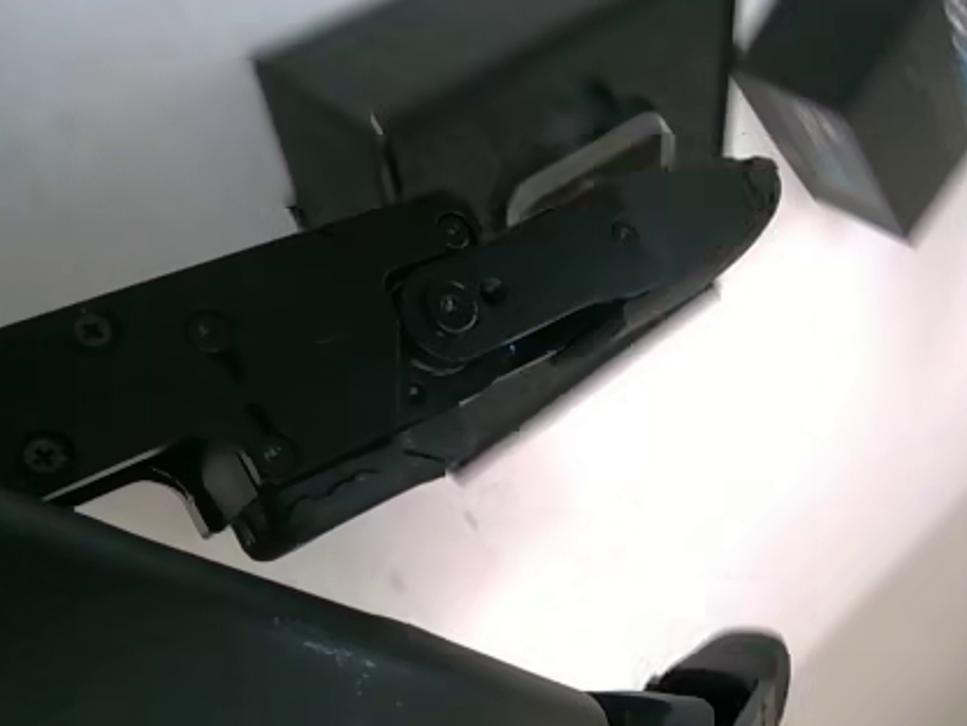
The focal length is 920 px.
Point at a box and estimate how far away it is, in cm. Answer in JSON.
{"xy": [499, 63], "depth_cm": 14.1}
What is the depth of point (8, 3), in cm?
12.7
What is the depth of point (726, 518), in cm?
42.3
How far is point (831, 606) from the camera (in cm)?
65.1
